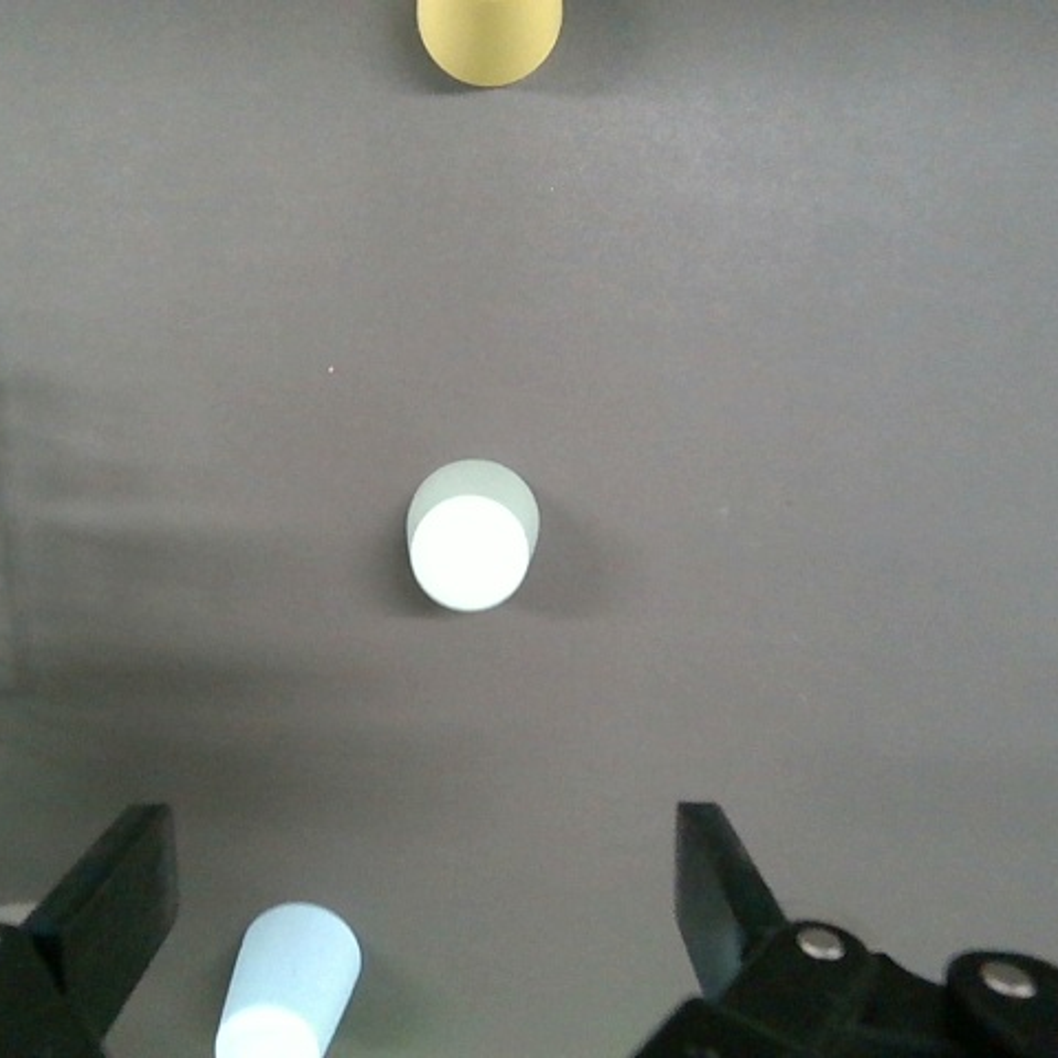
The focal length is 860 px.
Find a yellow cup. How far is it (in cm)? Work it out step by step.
Pixel: (486, 42)
Edges: (426, 44), (554, 44)
Span in the image = 554 - 426 = 128 px
Actual span ≈ 6.5 cm
Depth = focal length × actual span / span in the image = 860 × 6.5 / 128 = 43.7 cm
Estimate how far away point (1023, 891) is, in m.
0.524
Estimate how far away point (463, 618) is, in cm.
50.2
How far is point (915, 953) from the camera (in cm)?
53.3
